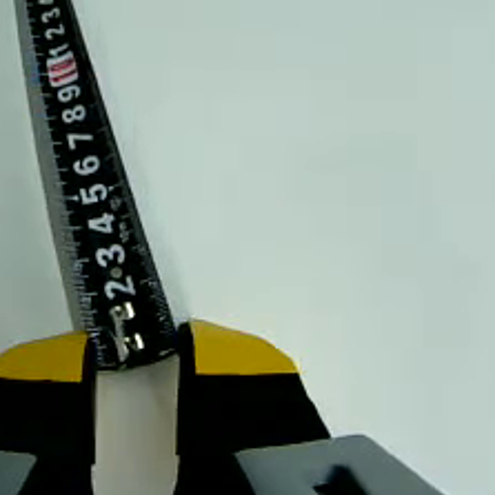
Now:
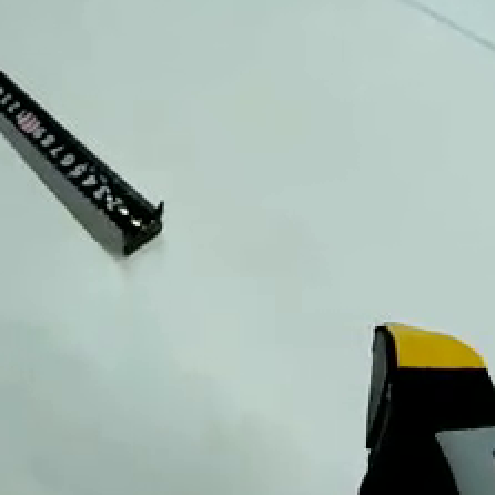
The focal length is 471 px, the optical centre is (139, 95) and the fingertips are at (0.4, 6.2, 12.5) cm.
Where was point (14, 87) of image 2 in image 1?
[67, 3]
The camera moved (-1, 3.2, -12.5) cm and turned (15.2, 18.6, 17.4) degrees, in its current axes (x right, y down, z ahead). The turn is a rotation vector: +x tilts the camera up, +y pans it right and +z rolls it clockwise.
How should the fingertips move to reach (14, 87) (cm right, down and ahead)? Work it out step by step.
Same point in image 1: (67, 3)
Lens distortion: small
Corrected for the turn = (67, 3) rotated by (-15.2, -18.6, -17.4) degrees = (-109, 179)
Disparity in x = -109 - 14 = -123 px
Pixels from centre = -109 - 139 = -248 px
Depth = (focal length · move right - pixels from centre · move ahead) / disparity = (471 · (-1) - (-248) · (-12.5)) / (-123) = (-471 - 3100) / (-123) = -3571 / (-123) = 29.0 cm
Right of the camera ≈ -7.9 cm
Down from the camera ≈ -0.5 cm
Offset = (right, down, depth) - fingertips = (-7.9, -0.5, 29.0) - (0.4, 6.2, 12.5) = (-8.3, -6.7, 16.5) cm
Is that point where the fingertips would close? no
